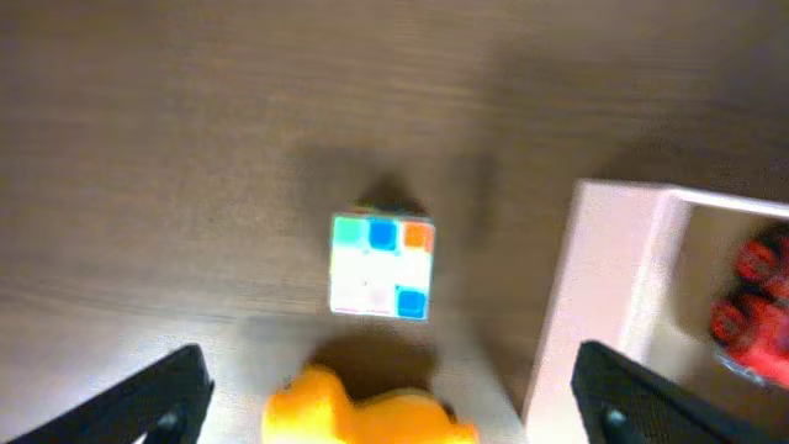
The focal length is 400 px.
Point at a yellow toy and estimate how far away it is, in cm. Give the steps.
Position in the image: (311, 415)
Edge pixels: (266, 404), (440, 404)
Size in the image = 440 - 266 = 174 px
True size ≈ 11.5 cm
Distance = focal length × true size / size in the image = 400 × 11.5 / 174 = 26.4 cm
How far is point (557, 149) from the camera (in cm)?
26.8
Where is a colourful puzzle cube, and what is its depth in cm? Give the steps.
Position in the image: (382, 242)
Edge pixels: (376, 314), (385, 215)
Size in the image = √((385 - 376)² + (314 - 215)²) = 99 px
True size ≈ 5.7 cm
Distance = focal length × true size / size in the image = 400 × 5.7 / 99 = 23.0 cm
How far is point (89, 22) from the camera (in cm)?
27.5
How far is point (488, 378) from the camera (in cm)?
29.2
